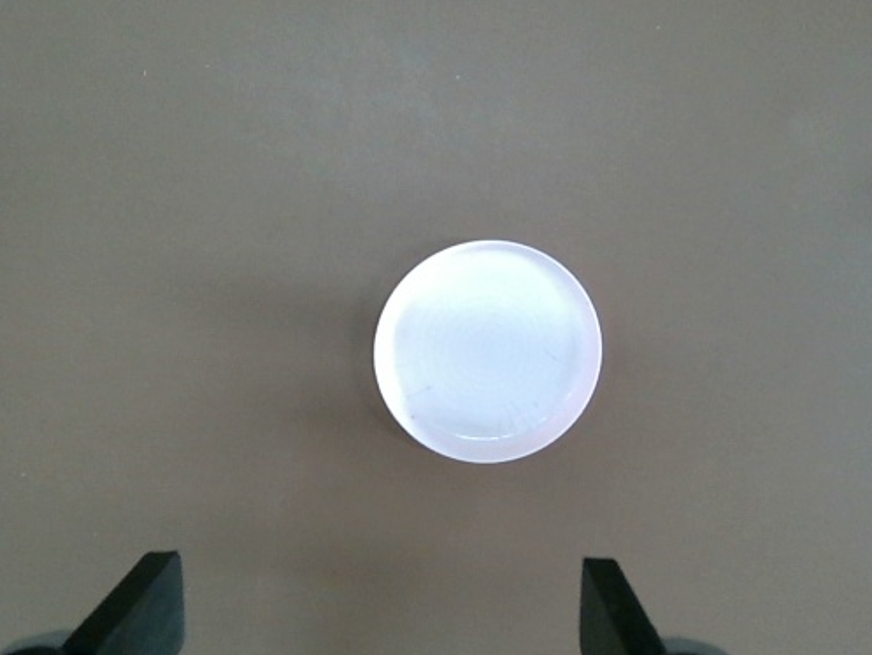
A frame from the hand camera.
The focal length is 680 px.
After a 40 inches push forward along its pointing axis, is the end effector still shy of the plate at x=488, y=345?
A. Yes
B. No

B

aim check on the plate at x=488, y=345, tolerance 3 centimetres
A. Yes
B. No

B

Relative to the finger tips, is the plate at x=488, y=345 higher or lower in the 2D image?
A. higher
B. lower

A

